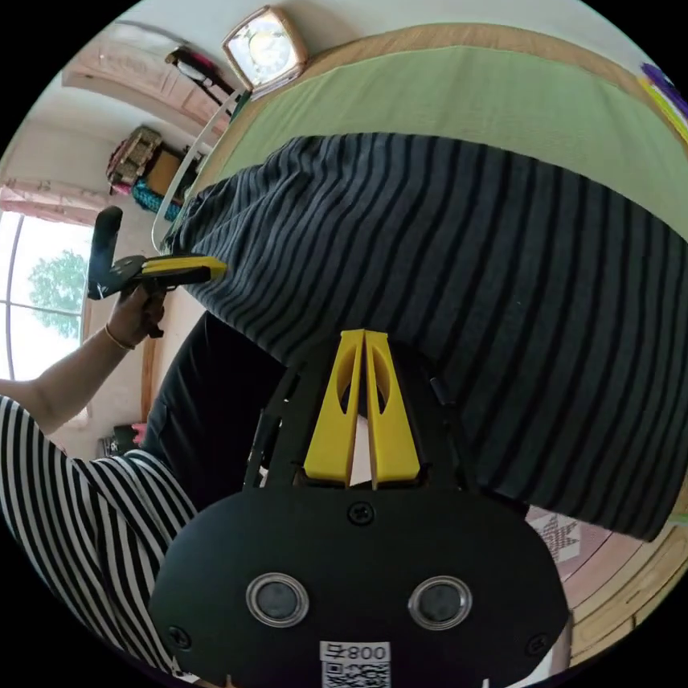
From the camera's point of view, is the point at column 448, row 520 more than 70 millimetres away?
no

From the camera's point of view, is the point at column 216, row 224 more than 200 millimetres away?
yes

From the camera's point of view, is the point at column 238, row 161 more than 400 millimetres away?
yes

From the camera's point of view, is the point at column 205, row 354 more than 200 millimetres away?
yes

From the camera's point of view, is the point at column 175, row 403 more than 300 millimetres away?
yes

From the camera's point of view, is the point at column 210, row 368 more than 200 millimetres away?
yes

